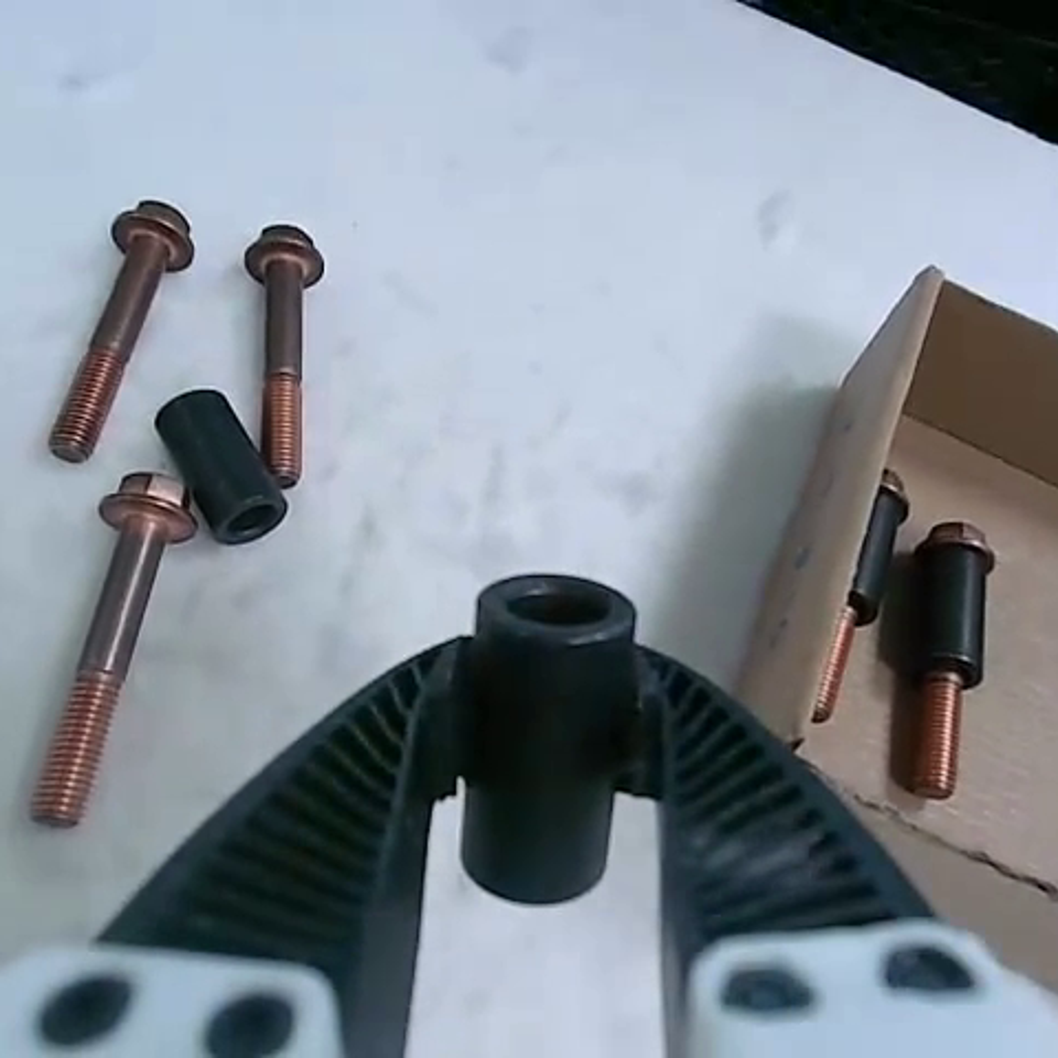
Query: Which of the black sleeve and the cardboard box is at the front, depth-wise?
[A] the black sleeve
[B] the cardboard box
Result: A
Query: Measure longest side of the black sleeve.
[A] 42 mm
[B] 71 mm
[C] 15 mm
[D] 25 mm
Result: A
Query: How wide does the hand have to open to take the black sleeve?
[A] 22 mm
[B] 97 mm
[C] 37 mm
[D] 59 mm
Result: A
